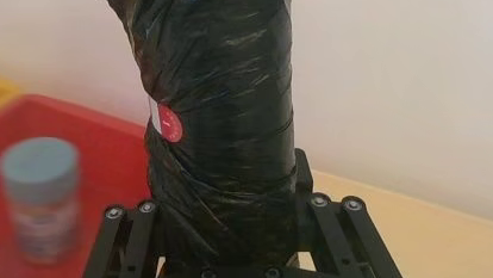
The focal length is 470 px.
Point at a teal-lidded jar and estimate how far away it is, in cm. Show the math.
Location: (38, 168)
Opposite edges: (39, 137), (39, 263)
Apparent span = 263 − 137 = 126 px
Physical span ≈ 8.8 cm
Depth = focal length × physical span / apparent span = 470 × 8.8 / 126 = 32.8 cm
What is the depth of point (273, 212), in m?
0.130
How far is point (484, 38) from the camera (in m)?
0.282
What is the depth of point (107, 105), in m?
0.448
